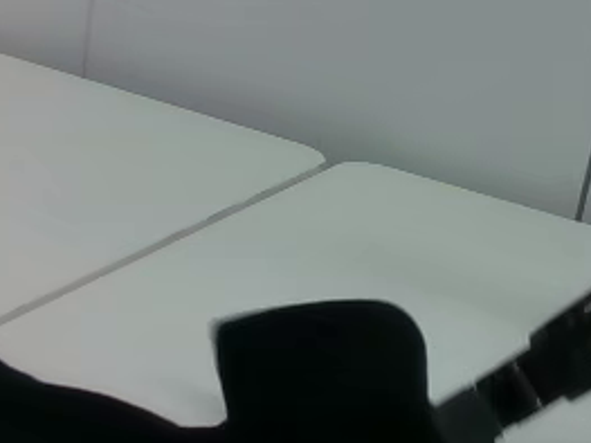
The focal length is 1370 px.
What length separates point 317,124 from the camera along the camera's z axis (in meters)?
0.963

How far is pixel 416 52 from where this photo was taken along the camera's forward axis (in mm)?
923

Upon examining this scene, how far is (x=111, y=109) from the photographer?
0.941 m

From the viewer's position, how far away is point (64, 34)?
1.017 meters

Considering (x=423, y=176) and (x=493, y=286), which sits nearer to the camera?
(x=493, y=286)

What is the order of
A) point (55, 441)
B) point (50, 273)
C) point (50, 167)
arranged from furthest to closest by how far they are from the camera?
1. point (50, 167)
2. point (50, 273)
3. point (55, 441)

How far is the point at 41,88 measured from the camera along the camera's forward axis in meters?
0.952

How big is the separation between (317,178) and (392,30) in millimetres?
125

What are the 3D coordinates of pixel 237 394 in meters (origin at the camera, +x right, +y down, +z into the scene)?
(-0.020, 0.061, 0.484)

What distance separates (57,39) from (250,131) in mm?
178

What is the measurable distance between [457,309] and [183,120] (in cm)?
31.0

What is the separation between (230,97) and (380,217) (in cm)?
20.6

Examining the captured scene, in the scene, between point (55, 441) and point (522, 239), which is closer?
point (55, 441)

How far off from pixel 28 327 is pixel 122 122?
1.085 ft

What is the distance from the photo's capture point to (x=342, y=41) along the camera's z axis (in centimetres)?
94.0

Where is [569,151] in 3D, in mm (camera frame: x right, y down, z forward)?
(183, -46, 904)

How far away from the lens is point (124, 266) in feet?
2.244

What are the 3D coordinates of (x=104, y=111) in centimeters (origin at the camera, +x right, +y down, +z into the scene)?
(-12.9, -7.5, 93.2)

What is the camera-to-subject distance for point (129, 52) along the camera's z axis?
1.002m

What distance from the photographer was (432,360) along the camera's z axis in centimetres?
63.6

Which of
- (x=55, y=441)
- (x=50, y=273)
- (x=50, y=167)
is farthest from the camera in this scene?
(x=50, y=167)

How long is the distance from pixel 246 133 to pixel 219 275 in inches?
10.33
